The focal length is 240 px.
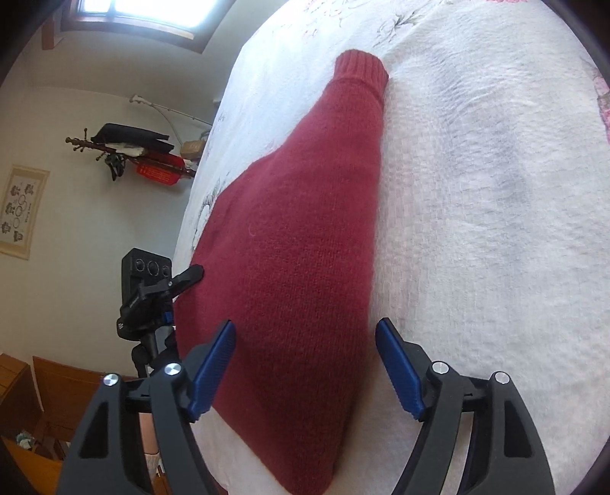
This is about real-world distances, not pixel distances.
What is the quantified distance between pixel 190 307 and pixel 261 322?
0.125 meters

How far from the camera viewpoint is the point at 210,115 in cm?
204.6

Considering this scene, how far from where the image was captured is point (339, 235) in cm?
12.1

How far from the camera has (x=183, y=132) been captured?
78.19 inches

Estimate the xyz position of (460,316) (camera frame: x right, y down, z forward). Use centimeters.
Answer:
(7.2, 2.6, 8.9)

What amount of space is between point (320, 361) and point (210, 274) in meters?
0.128

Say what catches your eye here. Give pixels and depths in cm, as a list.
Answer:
- bed (495, 228): 8.3 cm
- sweater (305, 267): 11.9 cm
- ribbed cuff (360, 70): 14.3 cm

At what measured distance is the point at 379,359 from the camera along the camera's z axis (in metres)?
0.117

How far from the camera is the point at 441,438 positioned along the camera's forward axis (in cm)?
4.1

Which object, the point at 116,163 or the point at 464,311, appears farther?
the point at 116,163

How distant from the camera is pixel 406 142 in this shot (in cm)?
13.4

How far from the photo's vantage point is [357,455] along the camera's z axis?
0.106 meters

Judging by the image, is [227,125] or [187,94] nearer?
[227,125]

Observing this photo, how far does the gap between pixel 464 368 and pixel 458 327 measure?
20mm

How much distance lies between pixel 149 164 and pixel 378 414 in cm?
224.9

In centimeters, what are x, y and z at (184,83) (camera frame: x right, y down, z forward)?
(-114.8, -167.5, 152.3)

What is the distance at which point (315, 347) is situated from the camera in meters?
0.110

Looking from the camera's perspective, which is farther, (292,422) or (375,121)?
(375,121)
